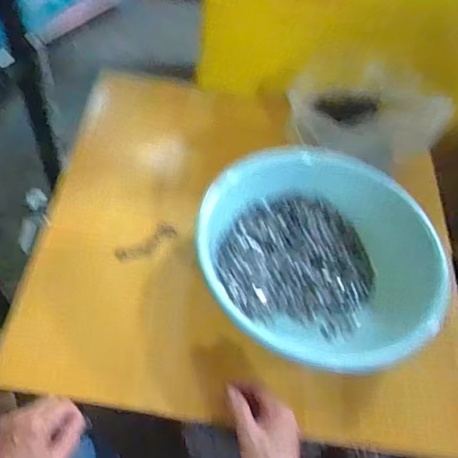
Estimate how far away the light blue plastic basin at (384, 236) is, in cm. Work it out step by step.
Endpoints: (197, 262), (448, 262)
Real size ≈ 33.0 cm
Apparent size = 448 - 197 = 251 px
Focal length ≈ 440 px
Depth = focal length · real size / apparent size = 440 · 33.0 / 251 = 57.8 cm
